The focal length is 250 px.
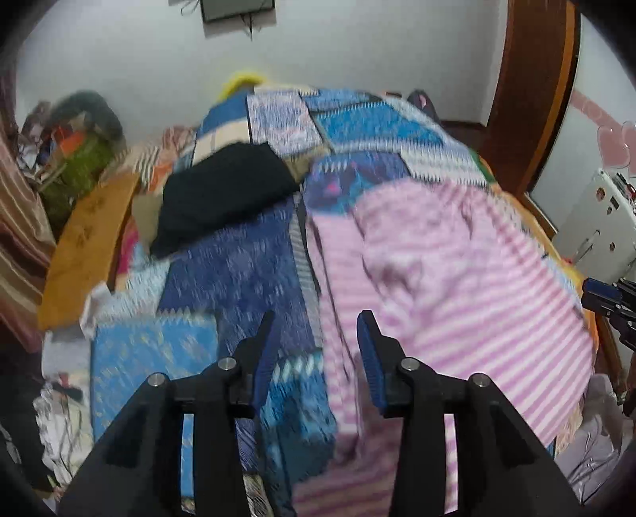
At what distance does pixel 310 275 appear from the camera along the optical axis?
0.243 m

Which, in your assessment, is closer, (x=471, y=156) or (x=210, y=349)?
(x=210, y=349)

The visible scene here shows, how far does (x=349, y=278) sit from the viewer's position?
198 mm

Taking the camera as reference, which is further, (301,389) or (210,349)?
(210,349)

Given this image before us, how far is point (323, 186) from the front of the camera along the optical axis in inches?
13.32

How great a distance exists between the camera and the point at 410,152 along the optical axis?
1.371ft

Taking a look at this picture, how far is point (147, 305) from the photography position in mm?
246

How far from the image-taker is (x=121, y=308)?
9.38 inches

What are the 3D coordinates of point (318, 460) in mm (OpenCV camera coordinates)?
(0, 144, 128)

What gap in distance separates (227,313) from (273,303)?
0.200 feet

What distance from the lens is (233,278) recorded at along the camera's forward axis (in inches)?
10.87

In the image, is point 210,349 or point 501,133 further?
point 501,133

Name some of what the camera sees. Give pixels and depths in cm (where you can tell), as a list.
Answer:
- black folded garment (222, 199): 34.3 cm
- white appliance (600, 226)
- patchwork bedspread (238, 278): 27.8 cm

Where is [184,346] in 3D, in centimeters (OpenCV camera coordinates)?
(-14.3, 9.6, 22.0)

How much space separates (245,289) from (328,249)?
111 millimetres

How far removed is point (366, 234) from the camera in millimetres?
224

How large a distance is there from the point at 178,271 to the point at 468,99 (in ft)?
7.980

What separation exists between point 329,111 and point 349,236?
52.7 cm
